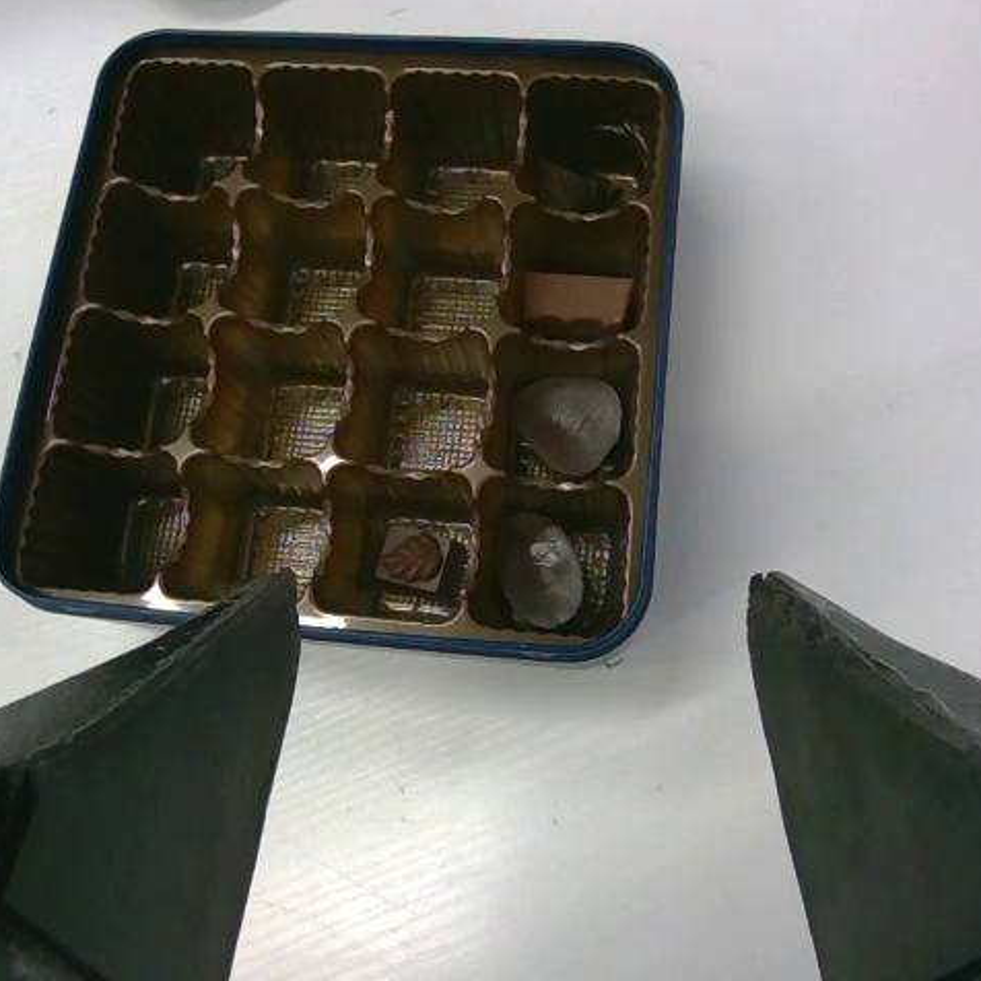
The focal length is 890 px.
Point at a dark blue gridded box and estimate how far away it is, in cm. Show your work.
Position in the image: (367, 244)
Edge pixels: (39, 316), (664, 358)
Size in pixels = sqrt((664 - 39)^2 + (358 - 316)^2) = 626 px
True size: about 18.4 cm
Distance from the camera = focal length * true size / size in pixels = 890 * 18.4 / 626 = 26.2 cm
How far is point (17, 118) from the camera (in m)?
0.345
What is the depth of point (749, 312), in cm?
30.5
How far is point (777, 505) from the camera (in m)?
0.289
